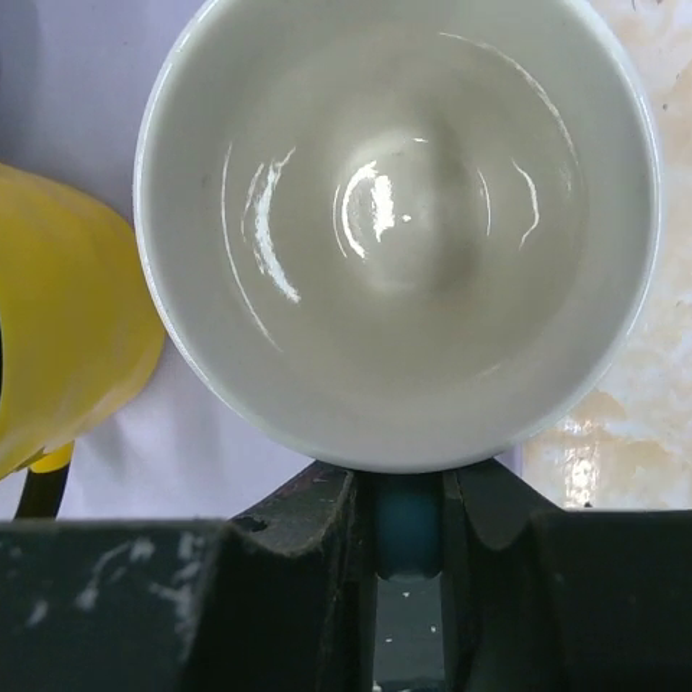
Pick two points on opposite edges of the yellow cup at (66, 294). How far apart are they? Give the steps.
Physical size ~ 9.3 cm
Opposite edges: (66, 185), (66, 483)
Apparent size = 483 - 185 = 298 px
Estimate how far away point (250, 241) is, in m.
0.12
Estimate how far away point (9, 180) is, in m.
0.13
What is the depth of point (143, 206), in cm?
8.9
